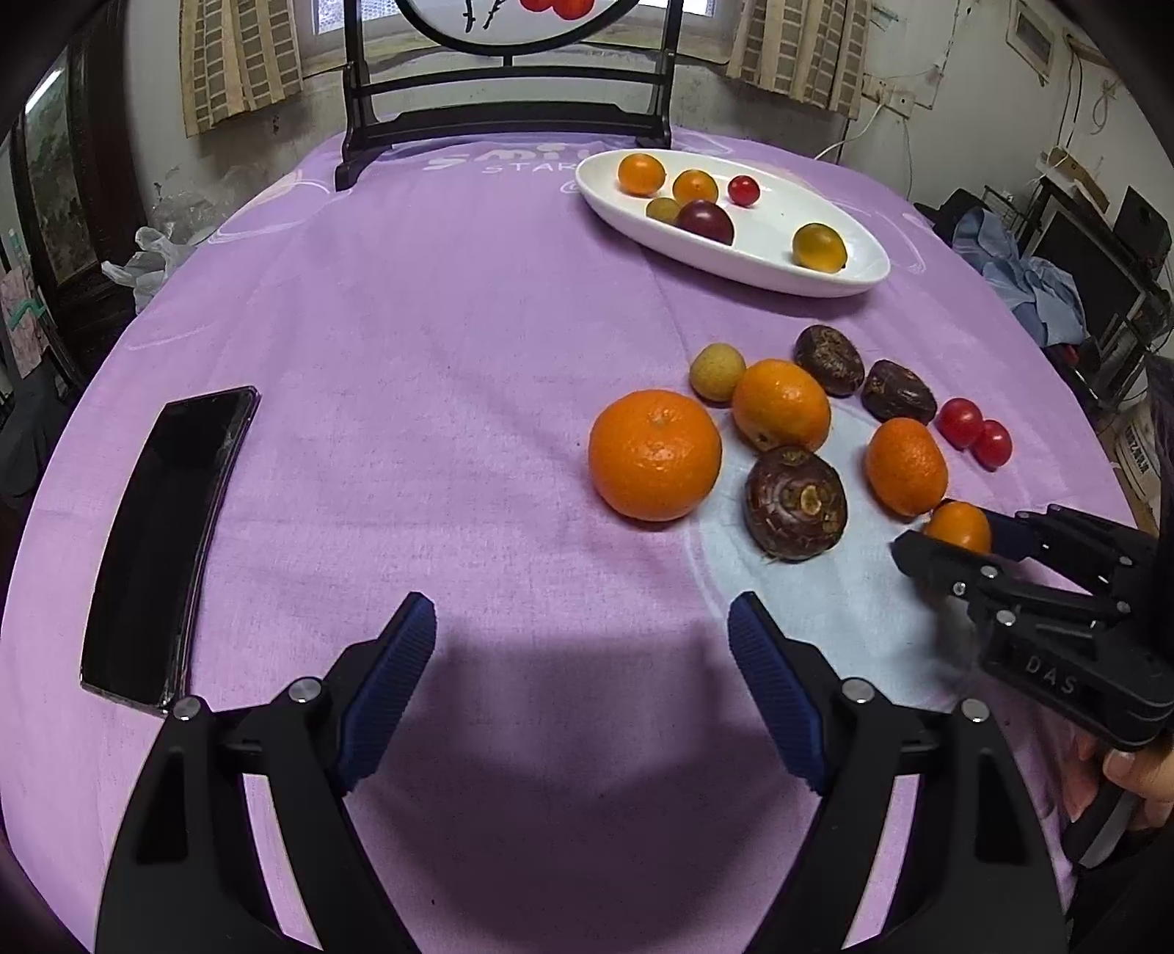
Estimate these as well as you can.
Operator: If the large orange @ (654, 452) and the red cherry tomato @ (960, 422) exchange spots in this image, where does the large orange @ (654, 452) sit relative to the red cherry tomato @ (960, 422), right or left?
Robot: Right.
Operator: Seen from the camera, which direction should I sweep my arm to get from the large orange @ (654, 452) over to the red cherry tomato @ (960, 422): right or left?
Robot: Right.
